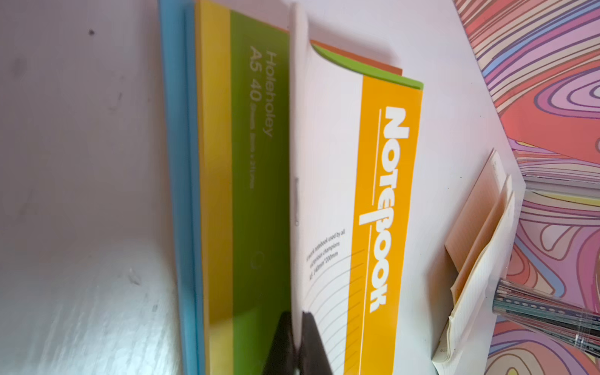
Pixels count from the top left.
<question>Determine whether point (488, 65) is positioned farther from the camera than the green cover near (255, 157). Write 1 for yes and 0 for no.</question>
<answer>1</answer>
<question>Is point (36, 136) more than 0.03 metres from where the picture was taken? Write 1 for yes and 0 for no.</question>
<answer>1</answer>
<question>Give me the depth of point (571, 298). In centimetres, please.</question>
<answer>Approximately 64.7 centimetres.</answer>
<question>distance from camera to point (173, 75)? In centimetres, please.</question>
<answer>Looks like 8.3 centimetres.</answer>
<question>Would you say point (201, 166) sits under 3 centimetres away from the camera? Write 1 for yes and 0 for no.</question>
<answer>0</answer>
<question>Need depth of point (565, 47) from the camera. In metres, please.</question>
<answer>It's about 0.303 metres away.</answer>
